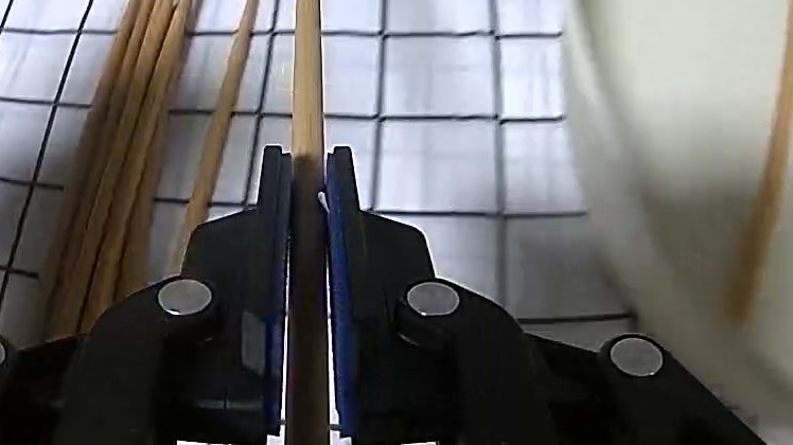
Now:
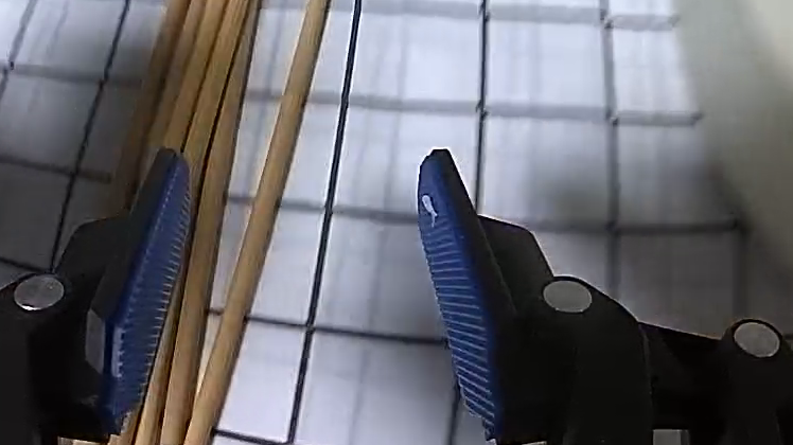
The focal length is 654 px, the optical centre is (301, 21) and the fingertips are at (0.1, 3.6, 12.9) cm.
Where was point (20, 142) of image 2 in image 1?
out of view
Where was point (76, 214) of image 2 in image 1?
[10, 308]
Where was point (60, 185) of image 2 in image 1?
out of view
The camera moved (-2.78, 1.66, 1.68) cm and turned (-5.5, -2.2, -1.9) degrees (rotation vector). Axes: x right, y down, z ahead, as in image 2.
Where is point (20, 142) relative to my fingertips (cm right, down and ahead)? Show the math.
In image 1: out of view, so can't triangulate
Depth ≈ 23.5 cm
Right of the camera ≈ -11.0 cm
Down from the camera ≈ 4.7 cm
From the fingertips = (right, down, depth) - fingertips = (-11.0, 4.7, 23.5) - (0.1, 3.6, 12.9) = (-11.1, 1.1, 10.6) cm
Between the fingers? no
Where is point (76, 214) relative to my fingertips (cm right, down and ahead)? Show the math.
In image 1: (10, 308)
Lens distortion: too large to triangulate
Depth ≈ 21.6 cm
Right of the camera ≈ -8.0 cm
Down from the camera ≈ 6.9 cm
From the fingertips = (right, down, depth) - fingertips = (-8.0, 6.9, 21.6) - (0.1, 3.6, 12.9) = (-8.1, 3.3, 8.7) cm
Between the fingers? no
